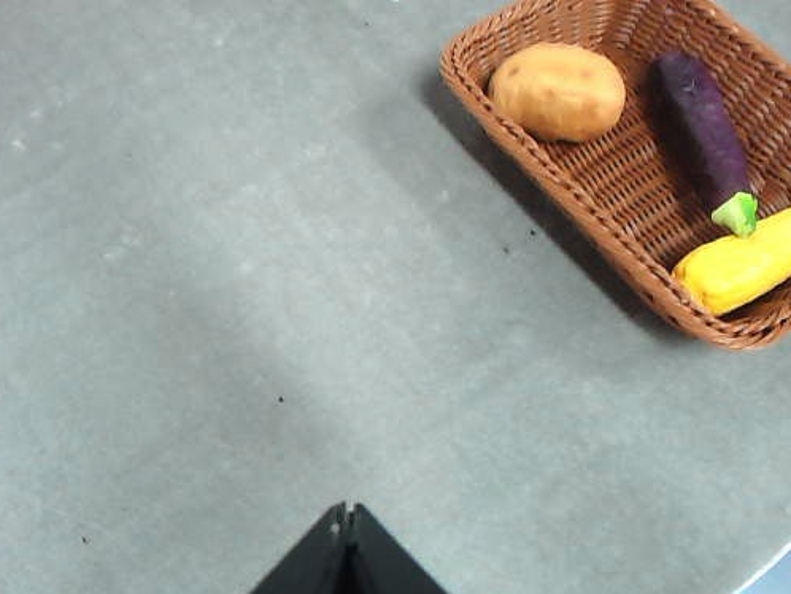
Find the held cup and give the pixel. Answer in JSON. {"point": null}
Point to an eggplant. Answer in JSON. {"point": [704, 135]}
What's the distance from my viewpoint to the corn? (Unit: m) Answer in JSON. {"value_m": 0.440}
